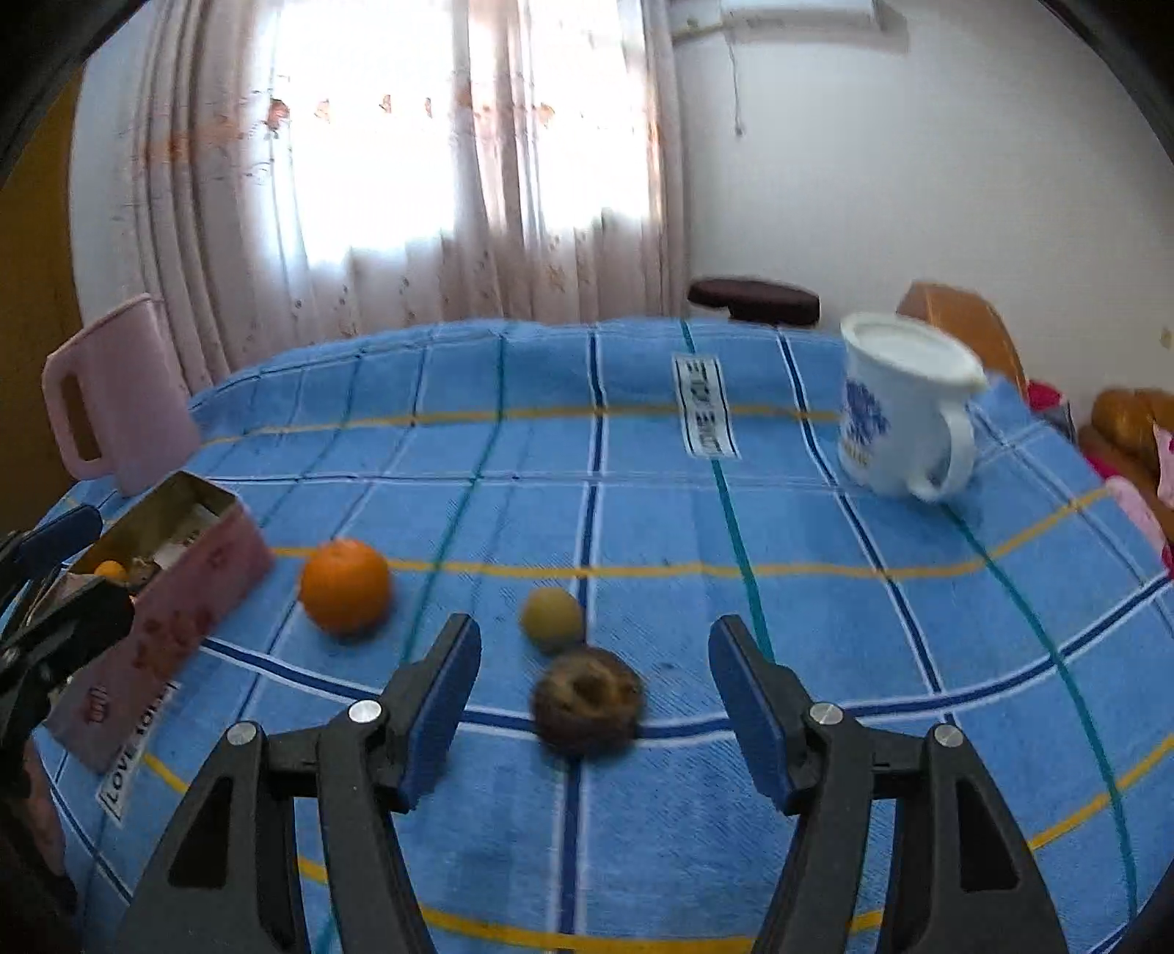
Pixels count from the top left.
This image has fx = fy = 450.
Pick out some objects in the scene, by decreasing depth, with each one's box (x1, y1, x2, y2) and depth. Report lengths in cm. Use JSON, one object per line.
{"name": "dark brown stool", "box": [688, 277, 820, 327], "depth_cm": 165.8}
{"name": "white enamel mug", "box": [839, 313, 987, 502], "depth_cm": 21.2}
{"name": "orange fruit", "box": [299, 539, 392, 636], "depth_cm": 17.4}

